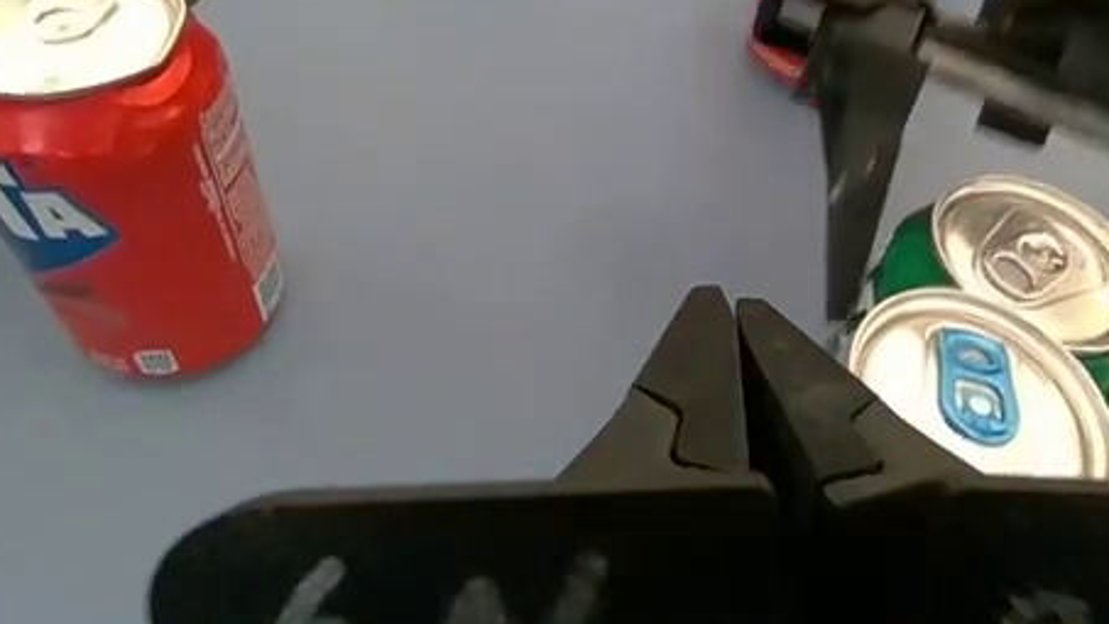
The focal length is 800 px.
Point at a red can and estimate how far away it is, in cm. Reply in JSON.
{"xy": [91, 157], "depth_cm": 18.3}
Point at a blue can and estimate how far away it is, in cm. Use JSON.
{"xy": [982, 395], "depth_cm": 14.7}
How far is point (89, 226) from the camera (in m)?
0.196
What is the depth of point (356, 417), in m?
0.261
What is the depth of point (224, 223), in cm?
22.6
